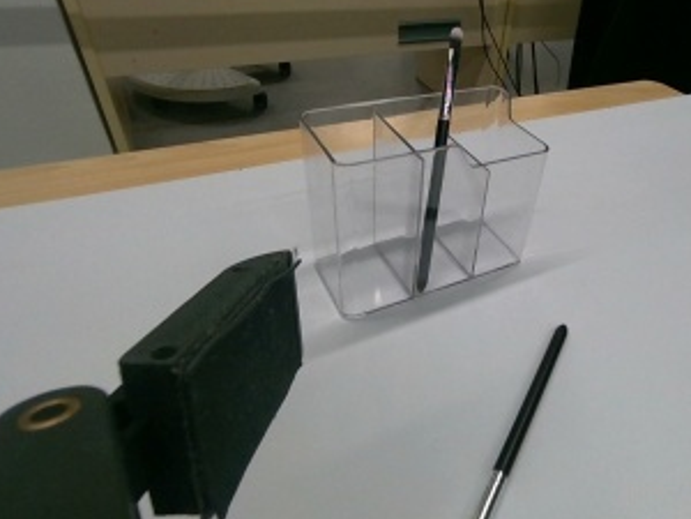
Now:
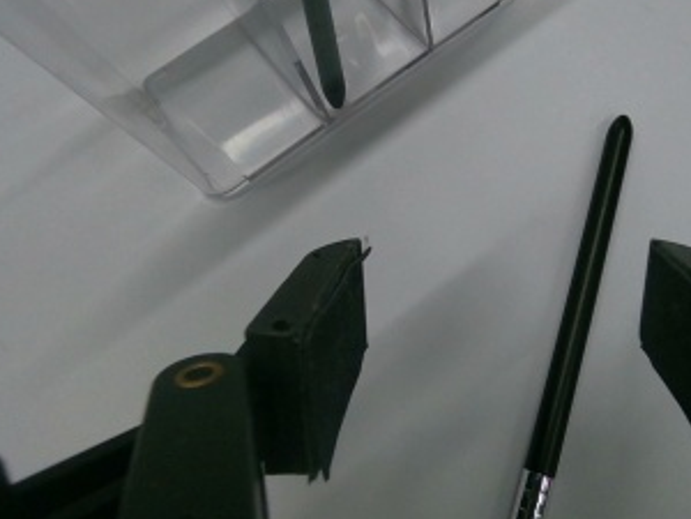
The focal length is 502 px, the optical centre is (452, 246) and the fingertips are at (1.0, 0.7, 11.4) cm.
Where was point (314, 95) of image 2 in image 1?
[414, 280]
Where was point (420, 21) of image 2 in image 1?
[469, 265]
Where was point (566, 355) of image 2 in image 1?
[522, 420]
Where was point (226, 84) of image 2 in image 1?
[363, 270]
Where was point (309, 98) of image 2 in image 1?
[410, 281]
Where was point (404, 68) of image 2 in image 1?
[454, 283]
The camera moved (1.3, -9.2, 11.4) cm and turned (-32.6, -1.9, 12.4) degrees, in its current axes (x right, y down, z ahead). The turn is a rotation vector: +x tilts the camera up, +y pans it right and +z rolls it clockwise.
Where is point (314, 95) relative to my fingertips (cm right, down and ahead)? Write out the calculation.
In image 1: (414, 280)
Lens distortion: small
With the camera's turn undone = (414, 280) rotated by (32.6, 1.9, -12.4) degrees = (402, -19)
Parallax in y = -19 - 95 = -114 px
Pixels from centre = -19 - 246 = -265 px
Depth = (focal length * move down - pixels from centre * move ahead) / parallax = (502 * (-9.2) - (-265) * 11.4) / (-114) = (-4618.4 - (-3021)) / (-114) = -1597.4 / (-114) = 14.0 cm
Right of the camera = (x - centre x) * depth / focal length = (314 - 452) * 14.0 / 502 = -3.8 cm
Down from the camera = (y - centre y) * depth / focal length = (95 - 246) * 14.0 / 502 = -4.2 cm
From the fingertips = (right, down, depth) - fingertips = (-3.8, -4.2, 14.0) - (1.0, 0.7, 11.4) = (-4.8, -4.9, 2.6) cm
Between the fingers? no
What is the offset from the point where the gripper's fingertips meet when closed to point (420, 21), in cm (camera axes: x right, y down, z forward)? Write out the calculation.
In image 1: (469, 265)
Lens distortion: small
With the camera's turn undone = (469, 265) rotated by (32.6, 1.9, -12.4) degrees = (459, -54)
Parallax in y = -54 - 21 = -75 px
Pixels from centre = -54 - 246 = -300 px
Depth = (focal length * move down - pixels from centre * move ahead) / parallax = (502 * (-9.2) - (-300) * 11.4) / (-75) = (-4618.4 - (-3420)) / (-75) = -1198.4 / (-75) = 16.0 cm
Right of the camera = (x - centre x) * depth / focal length = (420 - 452) * 16.0 / 502 = -1.0 cm
Down from the camera = (y - centre y) * depth / focal length = (21 - 246) * 16.0 / 502 = -7.2 cm
From the fingertips = (right, down, depth) - fingertips = (-1.0, -7.2, 16.0) - (1.0, 0.7, 11.4) = (-2.0, -7.9, 4.6) cm
Between the fingers? no
